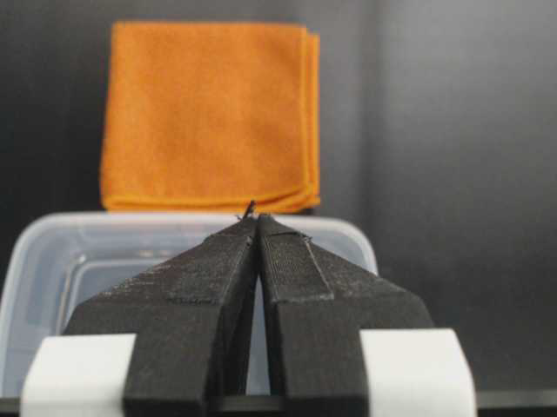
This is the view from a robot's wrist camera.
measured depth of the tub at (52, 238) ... 33 centimetres.
